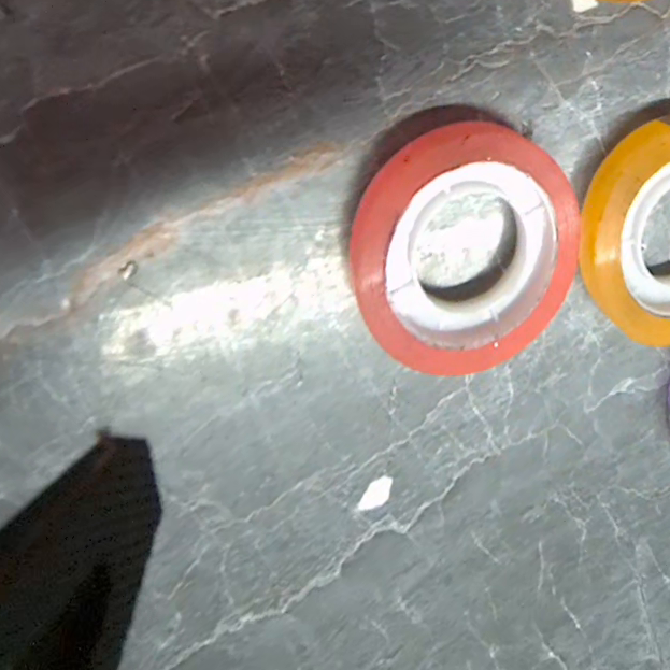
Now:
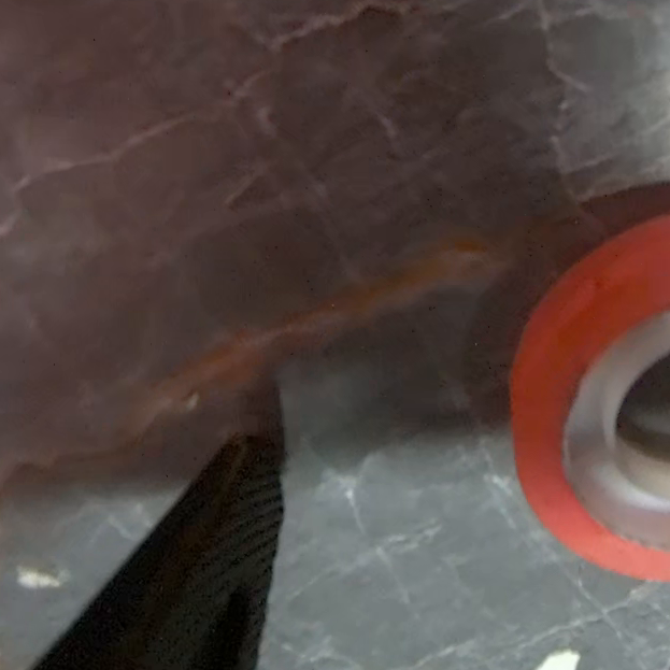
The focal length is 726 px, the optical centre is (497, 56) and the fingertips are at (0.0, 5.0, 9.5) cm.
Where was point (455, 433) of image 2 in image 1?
[311, 289]
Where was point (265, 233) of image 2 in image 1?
[195, 141]
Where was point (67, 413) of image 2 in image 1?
[27, 288]
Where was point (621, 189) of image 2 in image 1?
[415, 111]
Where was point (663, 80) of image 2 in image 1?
[437, 44]
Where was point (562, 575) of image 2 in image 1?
[381, 406]
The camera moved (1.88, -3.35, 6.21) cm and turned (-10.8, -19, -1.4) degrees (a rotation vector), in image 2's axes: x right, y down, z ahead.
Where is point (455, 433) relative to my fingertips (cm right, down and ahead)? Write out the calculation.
In image 1: (311, 289)
Lens distortion: small
With the camera's turn undone = (311, 289) rotated by (10.8, 19, 1.4) degrees = (555, 138)
Disparity in y = 138 - 433 = -295 px
Pixels from centre = 138 - 56 = 82 px
Depth = (focal length * move down - pixels from centre * move ahead) / disparity = (726 * (-3.35) - 82 * 6.21) / (-295) = (-2432.1 - 509.22) / (-295) = -2941.32 / (-295) = 10.0 cm
Right of the camera ≈ -0.6 cm
Down from the camera ≈ 4.9 cm
From the fingertips = (right, down, depth) - fingertips = (-0.6, 4.9, 10.0) - (0.0, 5.0, 9.5) = (-0.6, -0.1, 0.5) cm
Is that point where the fingertips would close? yes
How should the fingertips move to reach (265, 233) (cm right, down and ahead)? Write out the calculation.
In image 1: (195, 141)
Lens distortion: small
With the camera's turn undone = (195, 141) rotated by (10.8, 19, 1.4) degrees = (452, -3)
Disparity in y = -3 - 233 = -236 px
Pixels from centre = -3 - 56 = -59 px
Depth = (focal length * move down - pixels from centre * move ahead) / disparity = (726 * (-3.35) - (-59) * 6.21) / (-236) = (-2432.1 - (-366.39)) / (-236) = -2065.71 / (-236) = 8.8 cm
Right of the camera = (x - centre x) * depth / focal length = (265 - 497) * 8.8 / 726 = -2.8 cm
Down from the camera = (y - centre y) * depth / focal length = (233 - 56) * 8.8 / 726 = 2.1 cm
From the fingertips = (right, down, depth) - fingertips = (-2.8, 2.1, 8.8) - (0.0, 5.0, 9.5) = (-2.8, -2.9, -0.7) cm
Is that point where the fingertips would close? no
